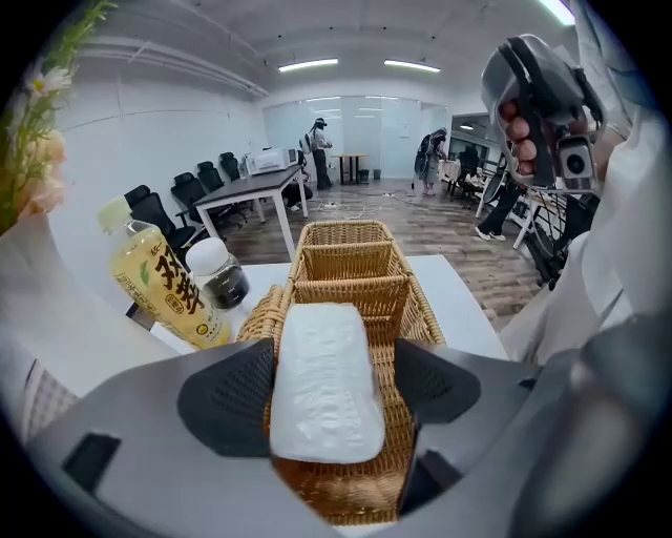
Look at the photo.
pixel of the wicker basket: (352, 253)
distance between the point at (450, 187) and the point at (397, 143): 1.88 m
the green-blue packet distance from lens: Green-blue packet not found
